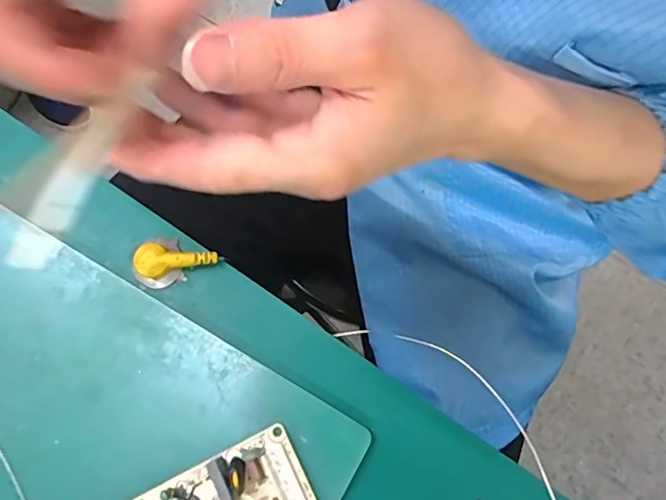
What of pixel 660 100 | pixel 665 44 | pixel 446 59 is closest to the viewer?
pixel 446 59

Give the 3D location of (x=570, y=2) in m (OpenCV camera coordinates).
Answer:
(0.107, -0.112, 0.238)

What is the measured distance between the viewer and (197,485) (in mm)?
220

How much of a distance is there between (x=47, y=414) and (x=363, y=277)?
26.5 centimetres

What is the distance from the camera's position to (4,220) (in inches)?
10.09

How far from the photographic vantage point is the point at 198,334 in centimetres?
24.4

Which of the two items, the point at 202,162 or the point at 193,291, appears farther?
the point at 193,291

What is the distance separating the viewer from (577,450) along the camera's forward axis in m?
0.93

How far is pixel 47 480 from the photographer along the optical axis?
0.22 meters

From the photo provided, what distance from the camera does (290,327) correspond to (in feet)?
0.82

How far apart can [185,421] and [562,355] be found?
1.167 ft

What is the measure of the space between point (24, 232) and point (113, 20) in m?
0.14

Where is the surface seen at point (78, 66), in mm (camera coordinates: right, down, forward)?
(-76, -55, 155)

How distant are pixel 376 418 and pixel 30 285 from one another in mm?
174

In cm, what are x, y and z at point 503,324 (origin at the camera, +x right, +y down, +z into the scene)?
(14.0, 6.1, 43.9)

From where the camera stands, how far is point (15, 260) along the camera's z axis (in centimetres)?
25.1

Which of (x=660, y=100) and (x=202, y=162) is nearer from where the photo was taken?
(x=202, y=162)

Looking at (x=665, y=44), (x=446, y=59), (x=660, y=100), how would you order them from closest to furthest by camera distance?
(x=446, y=59)
(x=665, y=44)
(x=660, y=100)

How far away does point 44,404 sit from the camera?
233mm

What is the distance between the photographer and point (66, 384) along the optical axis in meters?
0.23

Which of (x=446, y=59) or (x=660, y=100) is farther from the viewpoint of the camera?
(x=660, y=100)

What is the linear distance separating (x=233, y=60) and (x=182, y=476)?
0.553ft

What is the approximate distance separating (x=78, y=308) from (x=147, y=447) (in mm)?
73
